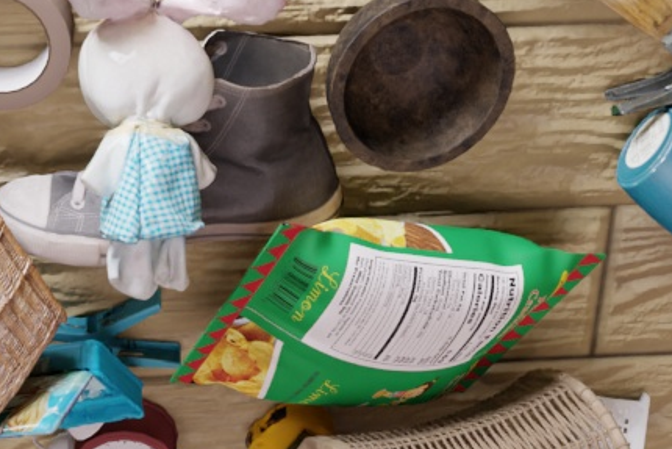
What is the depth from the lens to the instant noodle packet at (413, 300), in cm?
100.8
